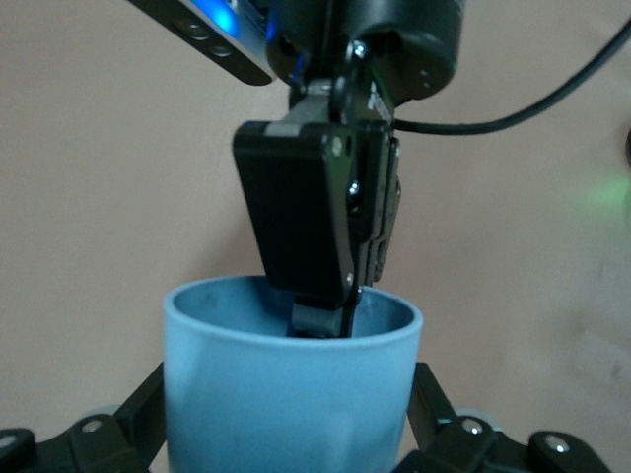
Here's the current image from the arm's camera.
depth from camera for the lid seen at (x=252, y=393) I can't find the lid in this picture.
How far is it from the point at (x=190, y=87) over to the wall seen at (x=108, y=177)? approx 15.3 centimeters
For this image, determine the depth of the point at (x=571, y=54). Maybe 63.4 centimeters.
